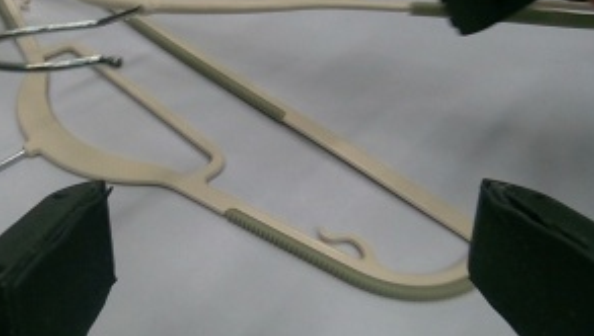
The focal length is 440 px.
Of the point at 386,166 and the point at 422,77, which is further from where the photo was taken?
the point at 422,77

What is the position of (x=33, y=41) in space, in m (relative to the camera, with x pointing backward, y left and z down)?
(-0.282, 0.179, -0.087)

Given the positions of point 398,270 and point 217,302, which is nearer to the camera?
point 217,302

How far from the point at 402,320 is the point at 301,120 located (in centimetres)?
12.6

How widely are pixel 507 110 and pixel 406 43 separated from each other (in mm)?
91

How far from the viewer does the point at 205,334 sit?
0.17m

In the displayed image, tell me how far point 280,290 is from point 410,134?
0.14m

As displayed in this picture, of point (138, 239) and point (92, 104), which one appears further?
point (92, 104)

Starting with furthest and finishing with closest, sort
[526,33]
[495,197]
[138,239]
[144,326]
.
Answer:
[526,33], [138,239], [144,326], [495,197]

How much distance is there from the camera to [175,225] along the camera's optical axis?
0.20 meters

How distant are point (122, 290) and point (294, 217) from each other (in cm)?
8.7

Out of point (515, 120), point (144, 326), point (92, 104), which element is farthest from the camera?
point (515, 120)

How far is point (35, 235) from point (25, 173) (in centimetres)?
16.9

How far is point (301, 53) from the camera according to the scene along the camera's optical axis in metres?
0.32

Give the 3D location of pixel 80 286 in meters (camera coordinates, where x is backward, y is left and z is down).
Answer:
(-0.076, 0.040, 0.022)

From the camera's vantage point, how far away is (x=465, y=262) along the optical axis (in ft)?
0.71

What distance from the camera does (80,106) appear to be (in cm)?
24.7

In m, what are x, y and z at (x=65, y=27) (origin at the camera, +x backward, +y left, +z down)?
(-0.298, 0.165, -0.101)

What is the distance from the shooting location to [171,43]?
0.977ft

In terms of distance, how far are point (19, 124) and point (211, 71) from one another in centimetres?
11.9

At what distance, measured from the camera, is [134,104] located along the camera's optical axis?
25.7 cm

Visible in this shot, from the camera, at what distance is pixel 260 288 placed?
188 mm

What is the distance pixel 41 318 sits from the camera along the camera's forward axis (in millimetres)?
63
